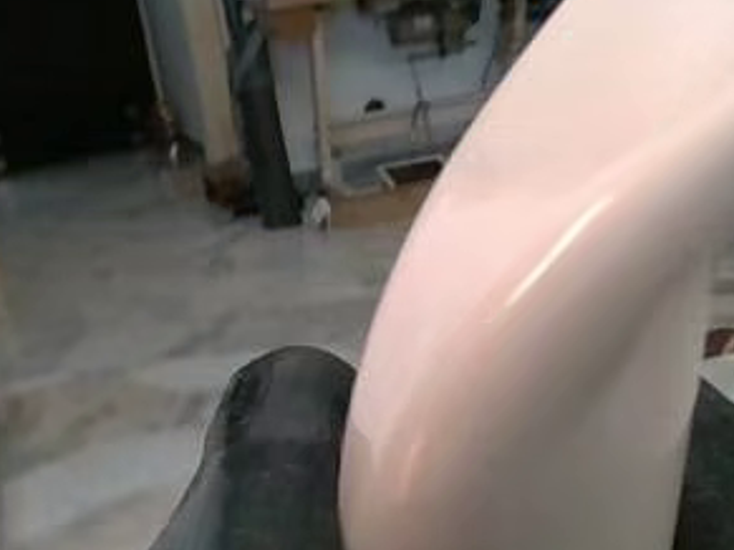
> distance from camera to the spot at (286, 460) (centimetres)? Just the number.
6.9
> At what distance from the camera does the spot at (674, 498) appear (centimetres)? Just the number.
6.1
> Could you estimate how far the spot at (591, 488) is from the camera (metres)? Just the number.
0.056
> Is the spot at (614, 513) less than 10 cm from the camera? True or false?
true
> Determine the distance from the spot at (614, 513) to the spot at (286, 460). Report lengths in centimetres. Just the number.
2.3
